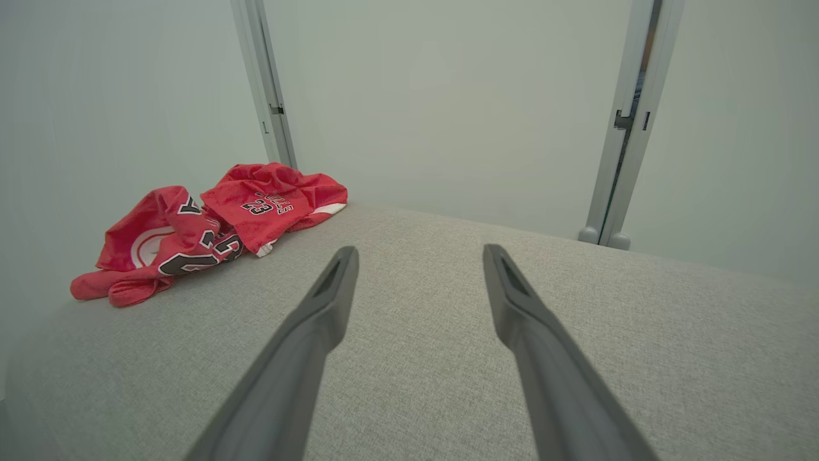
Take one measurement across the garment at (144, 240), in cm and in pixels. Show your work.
Real size ≈ 10.5 cm
Edge pixels: (131, 211), (166, 288)
Size in the image = √((166 - 131)² + (288 - 211)²) = 85 px
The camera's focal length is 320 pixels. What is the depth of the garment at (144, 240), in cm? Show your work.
Distance from the camera = focal length × real size / size in the image = 320 × 10.5 / 85 = 39.5 cm
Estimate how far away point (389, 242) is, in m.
0.439
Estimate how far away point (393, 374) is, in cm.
25.1
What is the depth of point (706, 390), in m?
0.219
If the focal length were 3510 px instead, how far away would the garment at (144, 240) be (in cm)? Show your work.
Distance from the camera = focal length × real size / size in the image = 3510 × 10.5 / 85 = 433.6 cm
